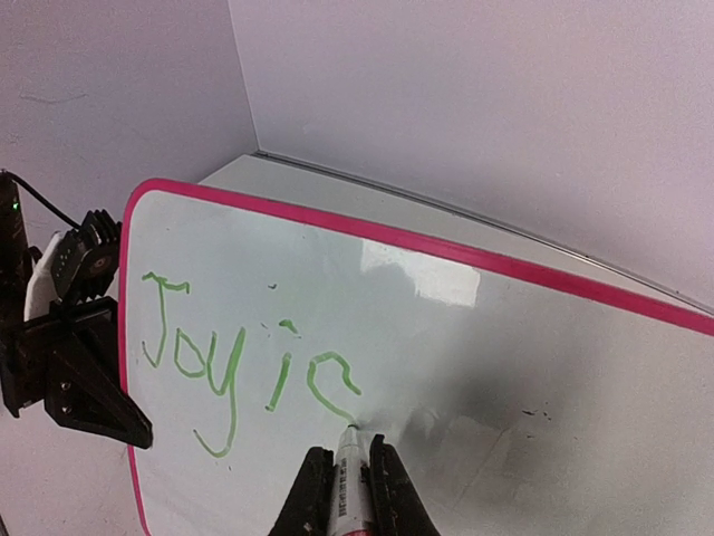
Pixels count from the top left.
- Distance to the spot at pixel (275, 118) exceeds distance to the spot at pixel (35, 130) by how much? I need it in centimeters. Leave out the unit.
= 31.1
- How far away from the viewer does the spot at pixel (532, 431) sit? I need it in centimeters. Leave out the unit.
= 11.7
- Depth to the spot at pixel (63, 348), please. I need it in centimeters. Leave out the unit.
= 18.2
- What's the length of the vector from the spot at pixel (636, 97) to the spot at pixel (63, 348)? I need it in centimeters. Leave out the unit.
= 57.3
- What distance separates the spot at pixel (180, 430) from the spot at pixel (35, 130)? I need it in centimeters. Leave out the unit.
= 55.2
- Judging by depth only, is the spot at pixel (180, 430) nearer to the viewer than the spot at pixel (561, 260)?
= yes
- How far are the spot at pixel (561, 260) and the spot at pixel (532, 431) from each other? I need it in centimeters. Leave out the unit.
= 41.3
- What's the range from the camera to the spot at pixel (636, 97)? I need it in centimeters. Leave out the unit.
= 32.5
